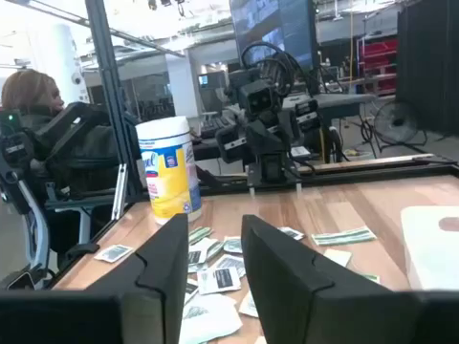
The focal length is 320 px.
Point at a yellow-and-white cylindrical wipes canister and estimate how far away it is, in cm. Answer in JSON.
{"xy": [164, 143], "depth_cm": 56.4}
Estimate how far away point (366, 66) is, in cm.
464.3
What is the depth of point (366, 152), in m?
3.528
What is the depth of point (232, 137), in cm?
60.3
